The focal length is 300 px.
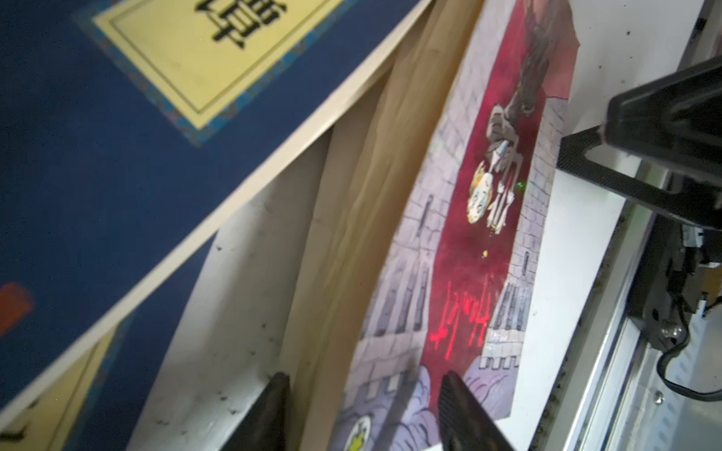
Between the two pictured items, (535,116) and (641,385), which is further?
(641,385)

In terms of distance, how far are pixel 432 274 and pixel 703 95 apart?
9.3 cm

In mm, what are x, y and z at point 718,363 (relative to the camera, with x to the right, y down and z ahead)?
(328, 118, 279)

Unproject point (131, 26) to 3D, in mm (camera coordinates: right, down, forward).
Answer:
(-47, -38, 61)

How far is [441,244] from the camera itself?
9.4 cm

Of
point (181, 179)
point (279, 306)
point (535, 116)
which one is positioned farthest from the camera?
point (535, 116)

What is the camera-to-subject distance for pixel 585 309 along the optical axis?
0.665 ft

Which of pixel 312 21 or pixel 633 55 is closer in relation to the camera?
pixel 312 21

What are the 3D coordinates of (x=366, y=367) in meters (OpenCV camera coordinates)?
(0.001, 0.032, 0.075)

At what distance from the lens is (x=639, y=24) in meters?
0.207

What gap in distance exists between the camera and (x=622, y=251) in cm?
21.8

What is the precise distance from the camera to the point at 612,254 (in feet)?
0.716

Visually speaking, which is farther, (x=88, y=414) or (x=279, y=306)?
(x=279, y=306)

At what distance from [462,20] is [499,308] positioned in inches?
4.32

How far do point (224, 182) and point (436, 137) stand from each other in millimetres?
53

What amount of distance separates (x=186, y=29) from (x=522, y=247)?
15.2 centimetres

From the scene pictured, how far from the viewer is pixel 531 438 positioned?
0.178 m

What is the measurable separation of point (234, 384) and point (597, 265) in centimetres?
22.1

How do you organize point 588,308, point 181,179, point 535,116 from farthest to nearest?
1. point 588,308
2. point 535,116
3. point 181,179

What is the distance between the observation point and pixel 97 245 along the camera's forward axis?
0.195 ft

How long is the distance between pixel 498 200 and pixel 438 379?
0.069m

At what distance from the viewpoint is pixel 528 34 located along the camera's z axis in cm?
11.8

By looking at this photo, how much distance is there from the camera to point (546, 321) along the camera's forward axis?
178 millimetres
